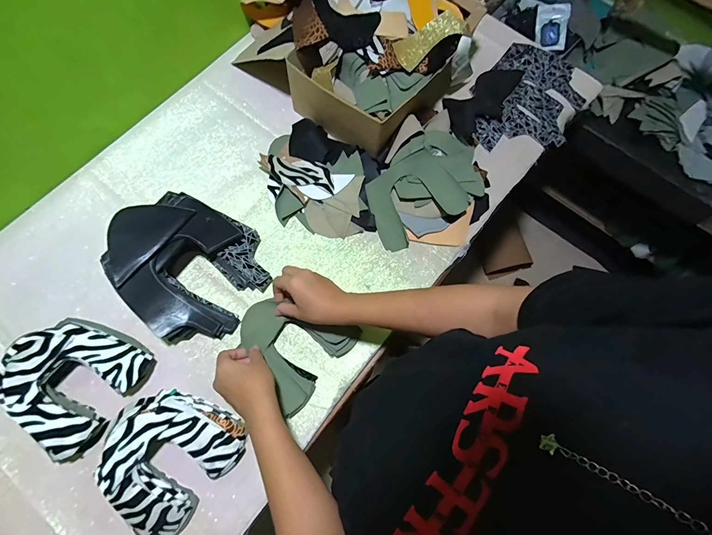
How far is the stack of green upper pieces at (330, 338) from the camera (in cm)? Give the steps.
Opposite edges: (356, 326), (282, 415)
True size ≈ 17.5 cm
Size in pixels = √((356 - 282)² + (415 - 326)²) = 116 px
Focal length ≈ 360 px
Distance from the camera = focal length × true size / size in pixels = 360 × 17.5 / 116 = 54.3 cm
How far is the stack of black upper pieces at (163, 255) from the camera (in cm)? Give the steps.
Opposite edges: (104, 271), (268, 273)
True size ≈ 24.1 cm
Size in pixels = √((268 - 104)² + (273 - 271)²) = 164 px
Distance from the camera = focal length × true size / size in pixels = 360 × 24.1 / 164 = 52.9 cm
